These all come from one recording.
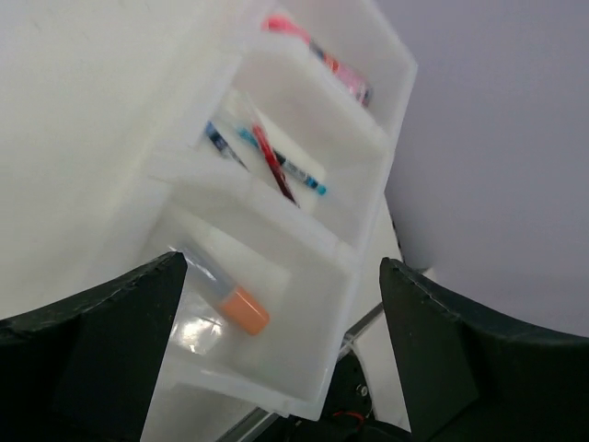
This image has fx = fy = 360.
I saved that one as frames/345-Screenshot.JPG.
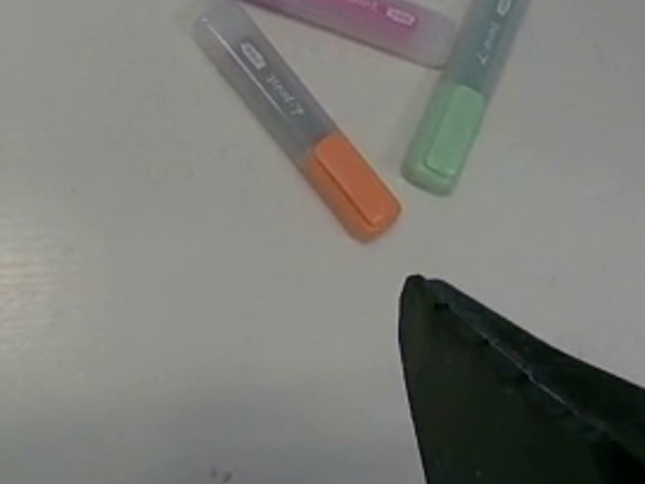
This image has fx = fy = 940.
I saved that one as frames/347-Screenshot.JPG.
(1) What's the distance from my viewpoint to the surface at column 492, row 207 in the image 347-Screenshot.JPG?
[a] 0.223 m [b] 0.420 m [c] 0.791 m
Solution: [b]
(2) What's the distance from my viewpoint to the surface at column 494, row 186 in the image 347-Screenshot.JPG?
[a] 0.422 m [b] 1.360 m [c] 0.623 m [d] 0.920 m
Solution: [a]
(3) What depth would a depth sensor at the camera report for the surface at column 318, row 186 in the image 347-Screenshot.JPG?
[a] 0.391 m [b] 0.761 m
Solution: [a]
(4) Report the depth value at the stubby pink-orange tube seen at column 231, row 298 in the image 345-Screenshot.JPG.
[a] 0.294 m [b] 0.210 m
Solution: [a]
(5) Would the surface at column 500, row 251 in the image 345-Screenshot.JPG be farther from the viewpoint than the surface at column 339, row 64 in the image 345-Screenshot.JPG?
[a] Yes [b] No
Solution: [a]
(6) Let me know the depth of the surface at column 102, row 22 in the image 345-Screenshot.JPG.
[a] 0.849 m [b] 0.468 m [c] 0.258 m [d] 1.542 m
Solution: [c]
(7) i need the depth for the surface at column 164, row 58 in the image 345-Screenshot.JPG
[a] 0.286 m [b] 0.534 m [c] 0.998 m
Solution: [a]
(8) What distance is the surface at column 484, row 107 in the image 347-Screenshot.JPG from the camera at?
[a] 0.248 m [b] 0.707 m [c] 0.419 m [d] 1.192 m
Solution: [c]
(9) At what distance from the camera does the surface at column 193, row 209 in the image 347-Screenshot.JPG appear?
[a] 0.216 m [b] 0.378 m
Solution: [b]
